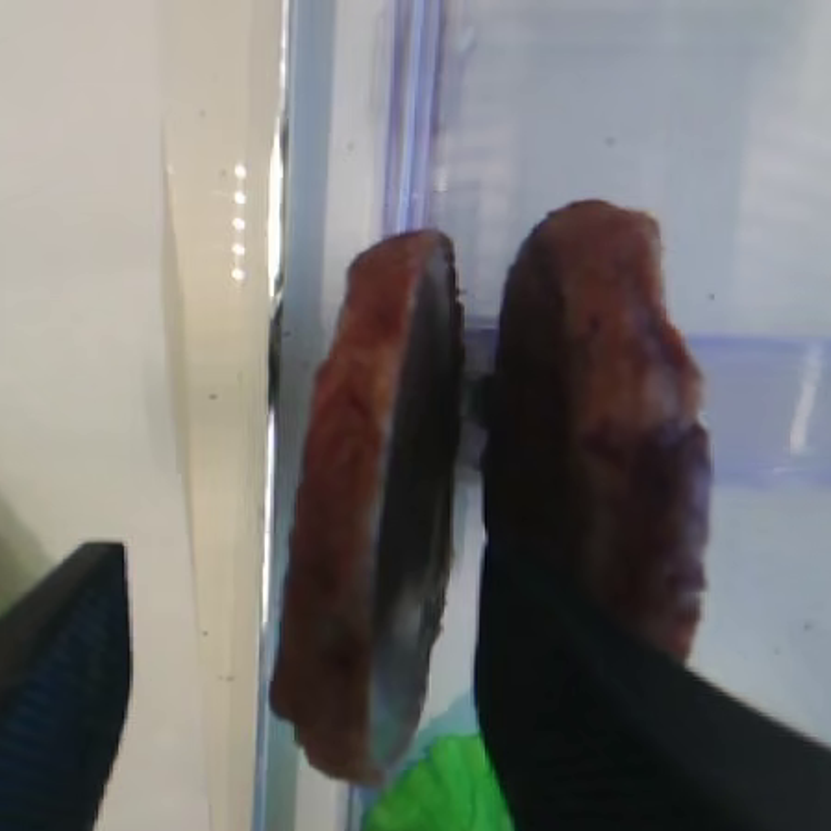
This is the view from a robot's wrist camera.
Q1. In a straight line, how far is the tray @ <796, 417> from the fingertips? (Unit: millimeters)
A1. Distance is 141 millimetres.

